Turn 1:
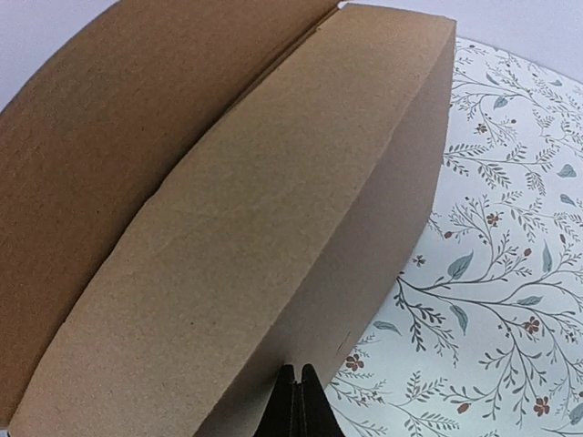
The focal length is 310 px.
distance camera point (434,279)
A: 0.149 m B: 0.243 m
B
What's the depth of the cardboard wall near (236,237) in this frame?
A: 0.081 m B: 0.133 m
A
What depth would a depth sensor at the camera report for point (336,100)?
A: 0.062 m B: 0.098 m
B
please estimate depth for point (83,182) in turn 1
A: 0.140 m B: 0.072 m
B
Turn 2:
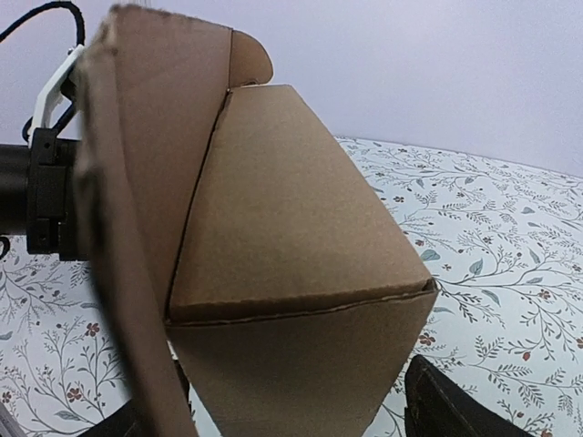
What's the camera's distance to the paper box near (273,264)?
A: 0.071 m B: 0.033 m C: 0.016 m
A
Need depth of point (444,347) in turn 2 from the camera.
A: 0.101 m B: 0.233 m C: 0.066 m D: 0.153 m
B
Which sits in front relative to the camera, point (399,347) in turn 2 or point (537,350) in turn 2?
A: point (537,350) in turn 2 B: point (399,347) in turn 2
B
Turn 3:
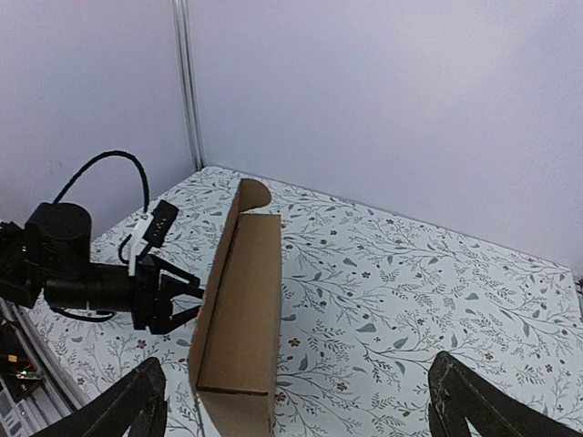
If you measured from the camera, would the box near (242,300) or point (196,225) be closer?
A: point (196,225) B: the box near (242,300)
B
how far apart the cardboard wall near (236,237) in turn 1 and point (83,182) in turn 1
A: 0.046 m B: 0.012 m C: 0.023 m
A
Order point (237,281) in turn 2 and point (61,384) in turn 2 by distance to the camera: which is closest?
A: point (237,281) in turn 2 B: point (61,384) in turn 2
A
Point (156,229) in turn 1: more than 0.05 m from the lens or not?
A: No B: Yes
B
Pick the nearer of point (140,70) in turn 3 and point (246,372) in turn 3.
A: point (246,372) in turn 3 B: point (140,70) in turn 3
A
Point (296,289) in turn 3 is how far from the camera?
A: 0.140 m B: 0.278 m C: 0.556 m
C
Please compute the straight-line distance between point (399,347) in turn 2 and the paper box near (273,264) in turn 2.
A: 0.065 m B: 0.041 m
B
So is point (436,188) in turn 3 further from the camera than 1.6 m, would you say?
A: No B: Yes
A
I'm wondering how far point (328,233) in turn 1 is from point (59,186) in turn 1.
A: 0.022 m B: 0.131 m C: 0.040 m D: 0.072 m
D
